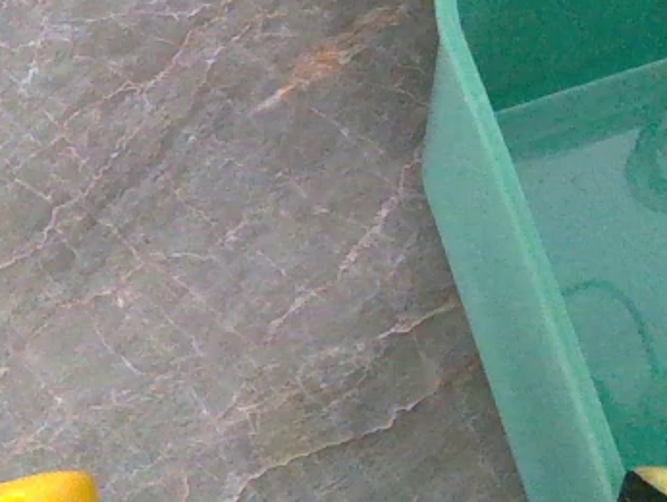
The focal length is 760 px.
What's the depth to the spot at (349,4), in meters?
0.234

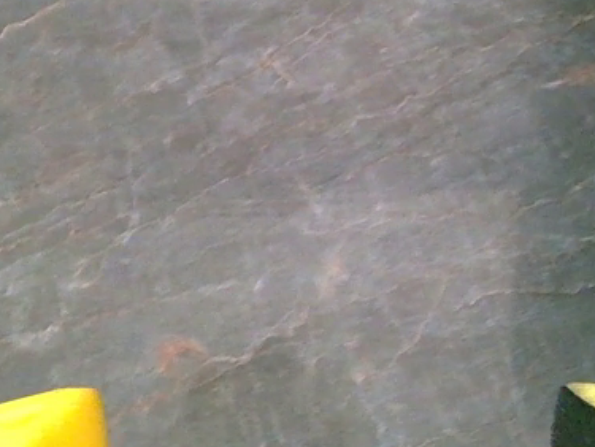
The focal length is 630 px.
What's the depth to the spot at (565,45), in meters?
0.311

